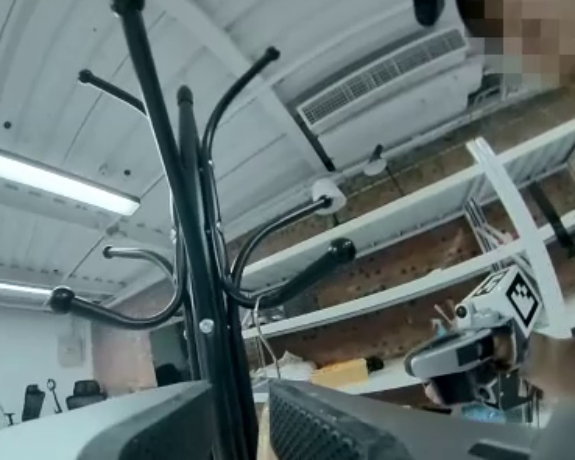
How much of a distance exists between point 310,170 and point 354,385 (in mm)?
1984

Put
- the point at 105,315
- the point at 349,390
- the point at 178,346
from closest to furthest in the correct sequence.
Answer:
the point at 105,315, the point at 349,390, the point at 178,346

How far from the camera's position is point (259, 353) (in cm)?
196.9

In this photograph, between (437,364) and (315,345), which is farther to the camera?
(315,345)

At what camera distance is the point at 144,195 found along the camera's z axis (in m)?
2.029

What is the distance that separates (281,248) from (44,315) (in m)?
4.871

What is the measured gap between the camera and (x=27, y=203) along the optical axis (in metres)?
1.305

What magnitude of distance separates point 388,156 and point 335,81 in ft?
2.418

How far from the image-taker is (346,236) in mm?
1451

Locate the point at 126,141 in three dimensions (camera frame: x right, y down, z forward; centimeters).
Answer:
(-114.3, -71.2, 147.4)

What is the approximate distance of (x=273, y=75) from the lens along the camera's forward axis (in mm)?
1291

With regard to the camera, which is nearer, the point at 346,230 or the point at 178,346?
the point at 346,230

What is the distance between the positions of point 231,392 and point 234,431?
32 mm

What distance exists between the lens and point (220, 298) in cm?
19.0

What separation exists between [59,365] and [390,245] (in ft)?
18.752

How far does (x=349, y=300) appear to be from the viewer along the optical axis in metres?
1.829

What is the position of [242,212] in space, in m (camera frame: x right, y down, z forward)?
(-0.532, -0.213, 2.803)

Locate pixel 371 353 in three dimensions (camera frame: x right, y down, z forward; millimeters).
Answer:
(667, 892, 1628)

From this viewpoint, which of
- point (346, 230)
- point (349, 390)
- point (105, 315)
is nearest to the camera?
point (105, 315)

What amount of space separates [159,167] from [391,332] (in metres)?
2.260

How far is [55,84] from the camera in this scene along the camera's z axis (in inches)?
35.81

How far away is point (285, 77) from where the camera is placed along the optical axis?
1548 millimetres
